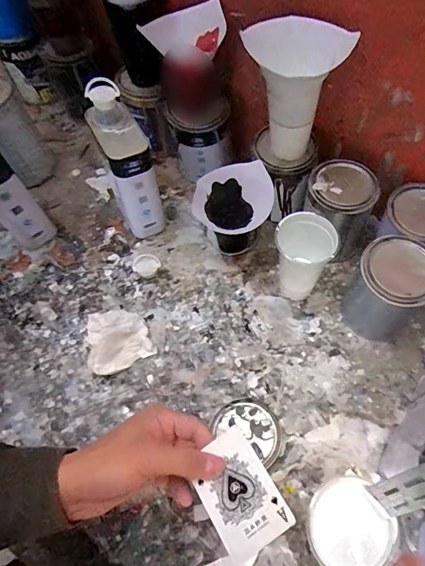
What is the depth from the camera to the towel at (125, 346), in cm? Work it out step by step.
Opposite edges: (86, 342), (152, 342)
Actual span across the line of sight ≈ 9.5 cm
Span in pixels = 152 − 86 = 66 px
Focal length ≈ 390 px
Distance from the camera = focal length × actual span ÷ span in pixels = 390 × 9.5 ÷ 66 = 56.1 cm
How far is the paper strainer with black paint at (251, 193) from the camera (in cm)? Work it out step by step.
Opposite edges: (192, 197), (274, 197)
Actual span across the line of sight ≈ 12.4 cm
Span in pixels = 274 − 192 = 82 px
Distance from the camera = focal length × actual span ÷ span in pixels = 390 × 12.4 ÷ 82 = 59.0 cm
